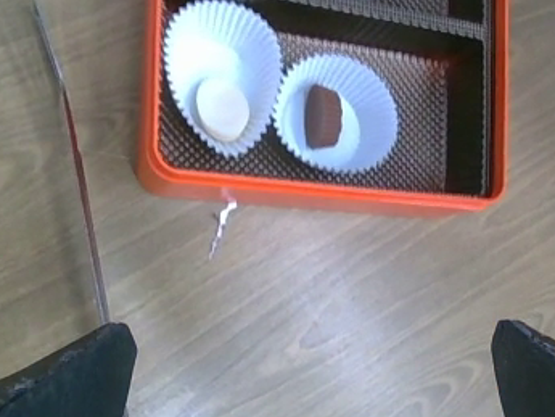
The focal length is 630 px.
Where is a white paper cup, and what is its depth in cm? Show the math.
Location: (217, 39)
Opposite edges: (202, 138), (236, 4)
Apparent size = sqrt((236 - 202)^2 + (138 - 4)^2) = 138 px
Actual size ≈ 7.4 cm
Depth = focal length * actual size / apparent size = 630 * 7.4 / 138 = 33.8 cm
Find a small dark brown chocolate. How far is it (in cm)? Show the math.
Location: (320, 103)
Opposite edges: (323, 87), (323, 147)
Apparent size = 147 - 87 = 60 px
Actual size ≈ 3.4 cm
Depth = focal length * actual size / apparent size = 630 * 3.4 / 60 = 35.7 cm
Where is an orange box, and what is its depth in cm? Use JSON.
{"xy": [435, 39], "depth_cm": 37.4}
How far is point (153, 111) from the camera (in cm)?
28.9
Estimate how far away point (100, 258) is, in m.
0.333
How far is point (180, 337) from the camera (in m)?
0.347
